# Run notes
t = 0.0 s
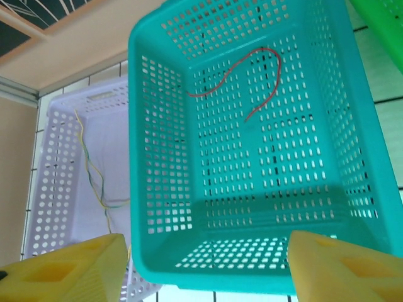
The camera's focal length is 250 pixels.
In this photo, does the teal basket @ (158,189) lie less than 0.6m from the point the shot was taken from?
yep

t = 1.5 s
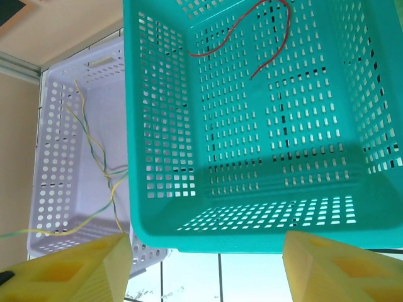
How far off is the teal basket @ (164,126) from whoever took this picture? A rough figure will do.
0.32m

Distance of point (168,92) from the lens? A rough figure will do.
0.34m

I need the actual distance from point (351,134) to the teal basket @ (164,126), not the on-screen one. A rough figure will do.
0.22m

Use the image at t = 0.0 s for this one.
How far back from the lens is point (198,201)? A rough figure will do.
0.37m

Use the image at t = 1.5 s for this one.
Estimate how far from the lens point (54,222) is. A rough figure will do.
0.46m

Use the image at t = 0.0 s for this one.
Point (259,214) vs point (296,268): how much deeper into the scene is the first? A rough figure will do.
0.24m

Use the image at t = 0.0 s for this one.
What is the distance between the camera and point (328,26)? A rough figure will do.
0.24m

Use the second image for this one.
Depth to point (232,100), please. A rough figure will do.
0.34m

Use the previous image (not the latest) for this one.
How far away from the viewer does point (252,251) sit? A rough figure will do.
0.27m

